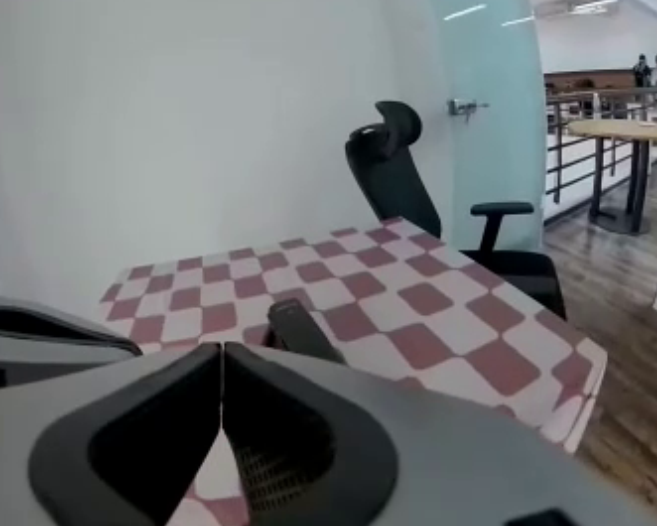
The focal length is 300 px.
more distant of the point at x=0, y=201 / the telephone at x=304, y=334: the point at x=0, y=201
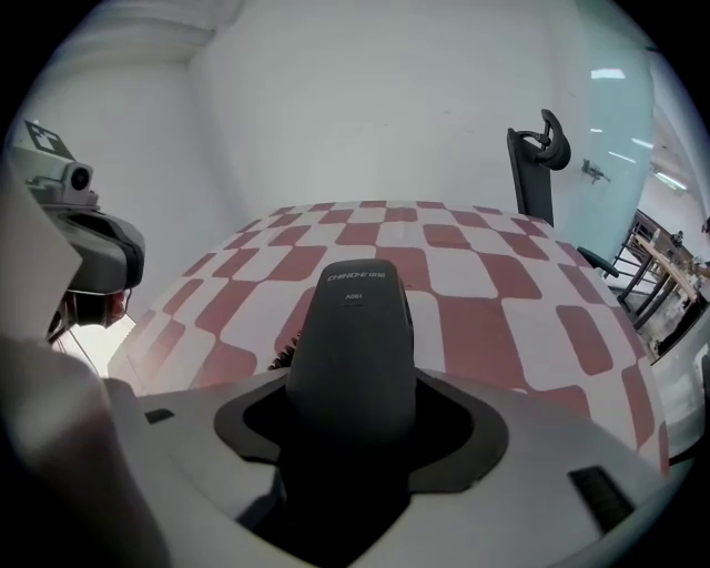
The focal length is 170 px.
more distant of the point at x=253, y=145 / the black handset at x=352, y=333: the point at x=253, y=145
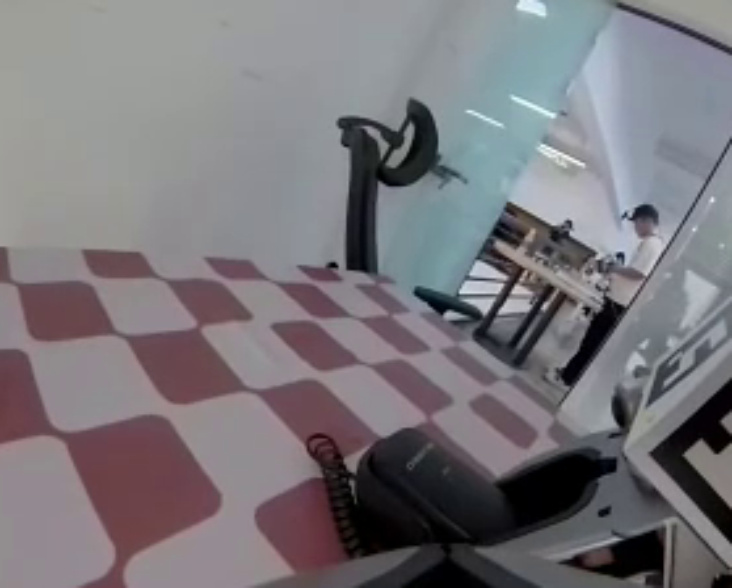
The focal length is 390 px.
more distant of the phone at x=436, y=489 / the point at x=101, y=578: the phone at x=436, y=489
